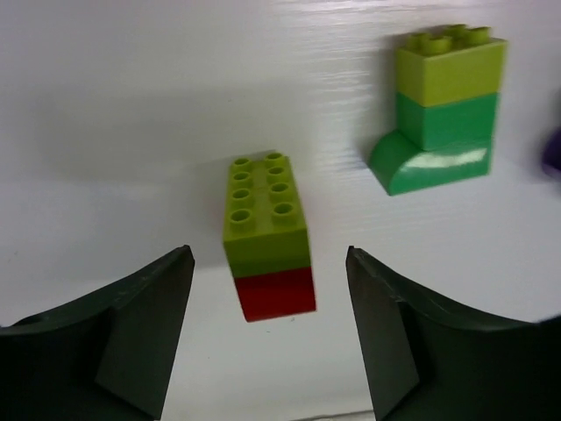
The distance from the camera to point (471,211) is 21cm.
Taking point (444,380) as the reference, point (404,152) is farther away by 9cm.
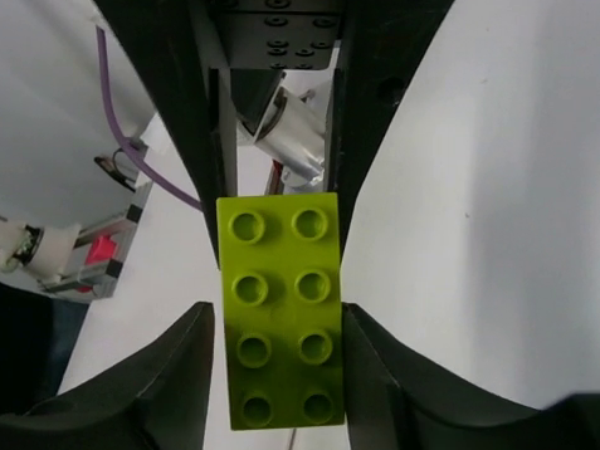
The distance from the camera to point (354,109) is 14cm.
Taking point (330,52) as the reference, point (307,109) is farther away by 34cm.
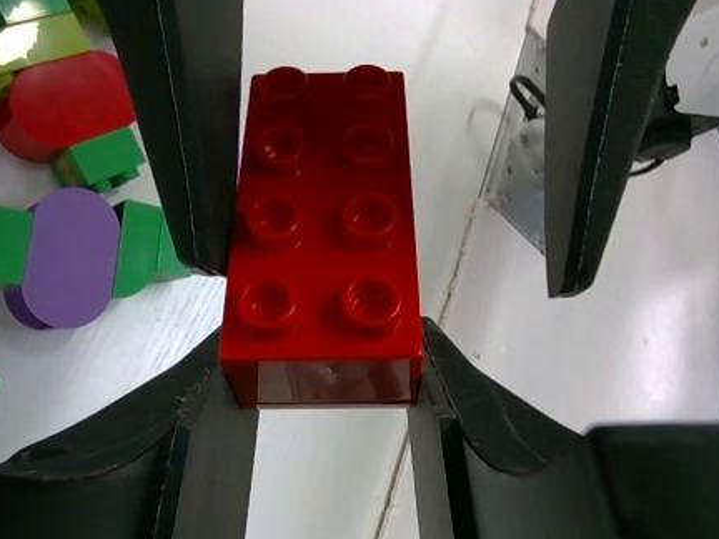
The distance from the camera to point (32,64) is 28cm.
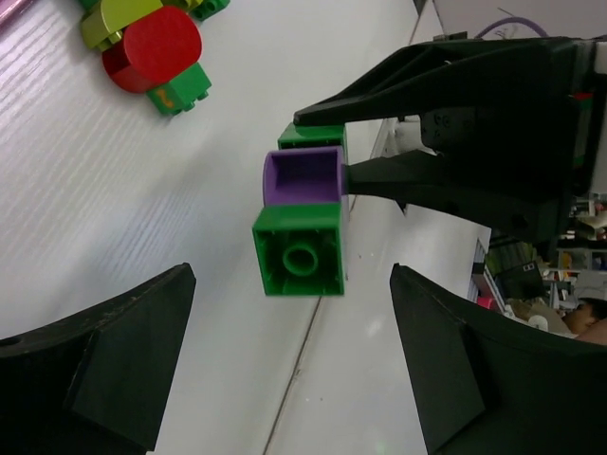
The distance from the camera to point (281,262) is 15cm.
